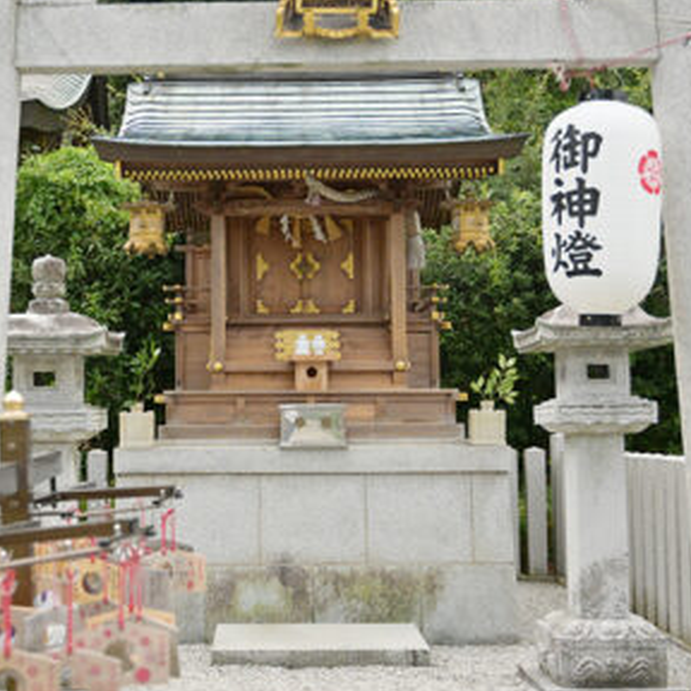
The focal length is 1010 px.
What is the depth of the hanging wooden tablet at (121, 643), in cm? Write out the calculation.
Opposite edges: (73, 643), (176, 655)
Real size ≈ 24.6 cm
Size in the image = √((176 − 73)² + (655 − 643)²) = 104 px
Depth = focal length × real size ÷ size in the image = 1010 × 24.6 ÷ 104 = 238.9 cm
